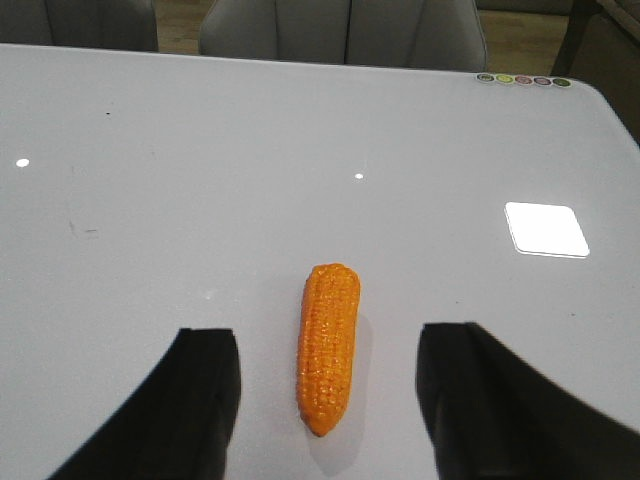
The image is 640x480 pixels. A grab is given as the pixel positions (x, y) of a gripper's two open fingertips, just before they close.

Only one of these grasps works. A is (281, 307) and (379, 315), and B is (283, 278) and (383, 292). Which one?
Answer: A

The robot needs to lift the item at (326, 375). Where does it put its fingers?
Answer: [[284, 346], [367, 358]]

